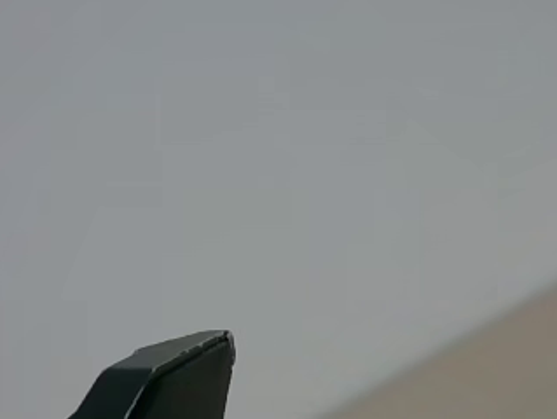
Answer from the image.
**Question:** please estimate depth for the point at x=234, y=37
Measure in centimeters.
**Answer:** The depth is 53.3 cm.

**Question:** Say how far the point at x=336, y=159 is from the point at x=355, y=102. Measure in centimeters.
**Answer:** That's roughly 4.9 cm.

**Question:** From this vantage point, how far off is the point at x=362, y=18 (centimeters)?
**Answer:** It's about 54.3 cm away.

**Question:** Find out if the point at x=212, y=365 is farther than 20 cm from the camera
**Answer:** no

